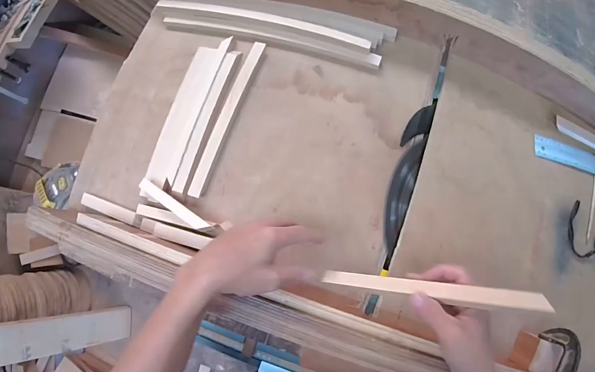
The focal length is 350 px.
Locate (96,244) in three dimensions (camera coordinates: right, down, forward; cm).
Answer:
(-29.2, 7.3, 45.1)

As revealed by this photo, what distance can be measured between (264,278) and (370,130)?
31.3 cm

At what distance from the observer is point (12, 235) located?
4.122 feet

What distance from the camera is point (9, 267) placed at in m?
1.242

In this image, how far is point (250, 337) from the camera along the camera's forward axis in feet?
1.677

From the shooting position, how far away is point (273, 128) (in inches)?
22.19

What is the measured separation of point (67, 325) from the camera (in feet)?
3.458

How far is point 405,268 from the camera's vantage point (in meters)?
0.508

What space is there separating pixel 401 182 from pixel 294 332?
282 millimetres

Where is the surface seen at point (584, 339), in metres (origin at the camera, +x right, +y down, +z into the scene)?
(0.530, 0.242, 0.440)

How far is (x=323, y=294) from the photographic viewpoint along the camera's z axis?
487 mm

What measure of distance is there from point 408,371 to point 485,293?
144 mm

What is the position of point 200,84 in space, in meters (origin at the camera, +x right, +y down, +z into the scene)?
(-0.163, -0.180, 0.578)

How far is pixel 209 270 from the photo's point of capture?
0.332 meters

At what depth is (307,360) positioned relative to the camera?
0.424 meters
